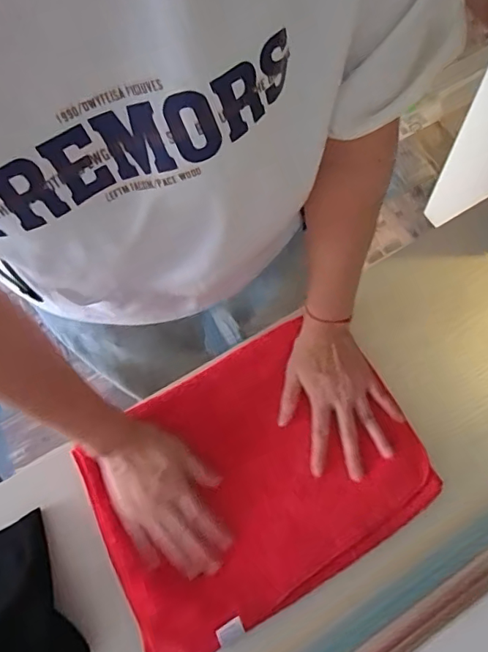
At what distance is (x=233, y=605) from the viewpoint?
0.56 m

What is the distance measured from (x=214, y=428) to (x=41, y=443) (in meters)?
1.10

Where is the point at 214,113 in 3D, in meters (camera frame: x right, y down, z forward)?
(-0.014, -0.101, 0.229)

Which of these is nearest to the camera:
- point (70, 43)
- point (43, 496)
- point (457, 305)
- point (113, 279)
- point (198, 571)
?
point (70, 43)

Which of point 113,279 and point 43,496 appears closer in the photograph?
point 113,279

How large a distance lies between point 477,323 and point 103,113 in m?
0.60

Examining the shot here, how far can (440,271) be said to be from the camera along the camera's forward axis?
68.7cm

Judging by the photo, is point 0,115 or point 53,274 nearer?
point 0,115

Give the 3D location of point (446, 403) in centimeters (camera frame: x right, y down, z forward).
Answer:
(27.2, 10.3, 65.6)

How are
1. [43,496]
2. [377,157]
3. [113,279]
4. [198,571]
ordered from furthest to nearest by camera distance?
[43,496] > [198,571] > [377,157] > [113,279]

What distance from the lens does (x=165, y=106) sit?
0.735 ft

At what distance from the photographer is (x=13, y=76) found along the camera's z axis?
205 mm

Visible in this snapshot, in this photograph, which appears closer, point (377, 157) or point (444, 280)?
point (377, 157)

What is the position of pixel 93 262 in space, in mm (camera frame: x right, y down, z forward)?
(-91, -39, 306)

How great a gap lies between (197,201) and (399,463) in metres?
0.45

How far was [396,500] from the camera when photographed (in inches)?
22.89

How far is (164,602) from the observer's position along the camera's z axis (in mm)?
563

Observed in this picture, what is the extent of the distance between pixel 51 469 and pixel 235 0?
60.63 inches

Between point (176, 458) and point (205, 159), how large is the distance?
1.387 feet

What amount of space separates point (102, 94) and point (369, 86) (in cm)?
17.4

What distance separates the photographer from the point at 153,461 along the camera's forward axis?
58.5cm

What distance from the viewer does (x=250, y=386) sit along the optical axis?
632 mm

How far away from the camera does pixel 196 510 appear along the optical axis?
0.58 metres
